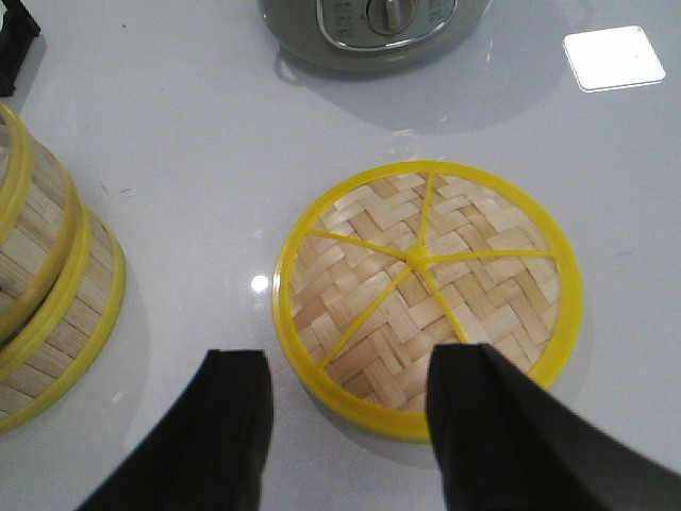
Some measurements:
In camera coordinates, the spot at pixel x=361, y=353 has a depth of 0.352 m.
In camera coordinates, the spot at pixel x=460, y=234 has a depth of 0.383 m.
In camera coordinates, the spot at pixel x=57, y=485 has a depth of 0.361 m.
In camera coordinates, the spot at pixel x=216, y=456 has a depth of 0.073 m.
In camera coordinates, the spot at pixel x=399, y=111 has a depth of 0.506 m.
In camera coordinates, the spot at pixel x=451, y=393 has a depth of 0.091 m.
